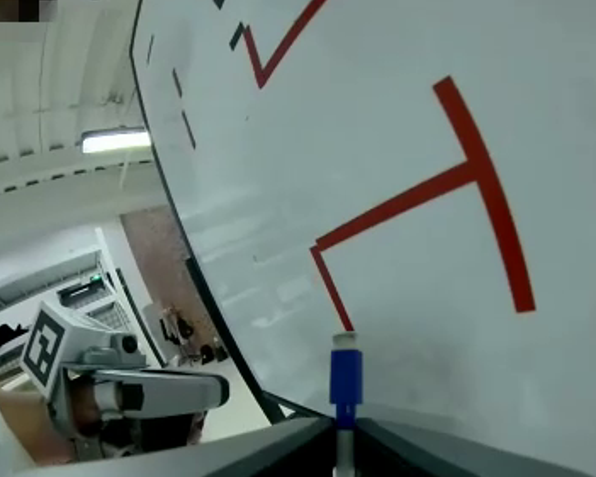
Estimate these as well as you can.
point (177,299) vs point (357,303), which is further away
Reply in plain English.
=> Probably point (177,299).
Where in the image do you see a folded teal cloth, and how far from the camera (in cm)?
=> This image doesn't seem to have a folded teal cloth in it.
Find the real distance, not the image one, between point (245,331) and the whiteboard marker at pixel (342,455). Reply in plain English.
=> I'd say 35.7 centimetres.
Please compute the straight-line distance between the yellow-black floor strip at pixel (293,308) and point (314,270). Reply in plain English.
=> I don't see a yellow-black floor strip.
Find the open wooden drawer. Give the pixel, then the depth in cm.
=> I don't see the open wooden drawer anywhere in the frame.
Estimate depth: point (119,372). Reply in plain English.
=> I'd estimate 17.0 centimetres.
